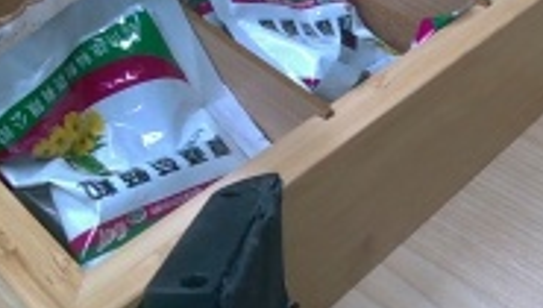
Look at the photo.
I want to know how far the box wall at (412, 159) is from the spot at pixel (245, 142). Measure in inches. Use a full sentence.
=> The 3D distance between the box wall at (412, 159) and the spot at pixel (245, 142) comes to 2.0 in.
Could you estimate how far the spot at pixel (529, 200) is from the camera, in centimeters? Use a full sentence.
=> The spot at pixel (529, 200) lies at roughly 23.0 cm from the camera.
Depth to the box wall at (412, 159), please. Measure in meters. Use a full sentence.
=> Relative to the camera, the box wall at (412, 159) sits at a depth of 0.191 m.
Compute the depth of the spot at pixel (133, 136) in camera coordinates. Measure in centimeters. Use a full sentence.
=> The spot at pixel (133, 136) is at a depth of 18.2 cm.
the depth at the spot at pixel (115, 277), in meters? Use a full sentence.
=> The camera is separated from the spot at pixel (115, 277) by 0.137 m.
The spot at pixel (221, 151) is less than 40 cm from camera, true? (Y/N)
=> Y
